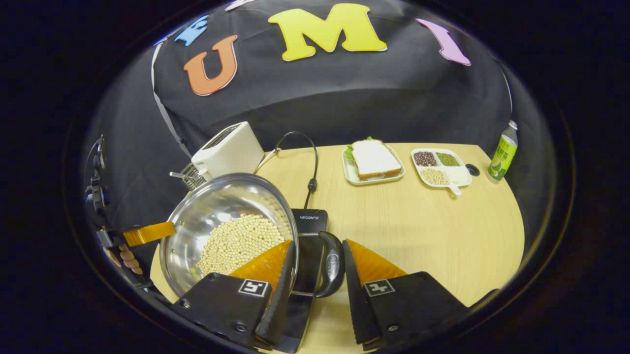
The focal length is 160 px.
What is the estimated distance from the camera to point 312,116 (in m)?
0.54

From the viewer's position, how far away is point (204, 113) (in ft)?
1.68

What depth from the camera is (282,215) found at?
205 millimetres

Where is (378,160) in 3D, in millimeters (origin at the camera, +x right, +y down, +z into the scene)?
(151, -58, 362)

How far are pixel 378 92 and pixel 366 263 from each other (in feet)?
1.83

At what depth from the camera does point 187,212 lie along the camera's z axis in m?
0.23

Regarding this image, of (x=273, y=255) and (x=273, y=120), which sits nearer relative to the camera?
(x=273, y=255)

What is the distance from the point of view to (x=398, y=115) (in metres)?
0.48

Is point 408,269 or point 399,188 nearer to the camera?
point 408,269

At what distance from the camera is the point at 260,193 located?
0.755ft

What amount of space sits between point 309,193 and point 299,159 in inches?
7.10

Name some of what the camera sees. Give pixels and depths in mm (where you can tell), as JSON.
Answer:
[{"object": "green bottle", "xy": [502, 150]}, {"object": "sandwich plate", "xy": [372, 165], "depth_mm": 354}]

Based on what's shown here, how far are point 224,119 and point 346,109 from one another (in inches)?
19.83

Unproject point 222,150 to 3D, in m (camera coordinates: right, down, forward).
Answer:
(-0.241, -0.089, 0.349)

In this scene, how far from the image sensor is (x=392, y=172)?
1.101ft

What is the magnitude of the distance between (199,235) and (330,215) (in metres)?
0.28

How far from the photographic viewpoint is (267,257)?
110 mm

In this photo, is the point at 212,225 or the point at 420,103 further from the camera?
the point at 420,103
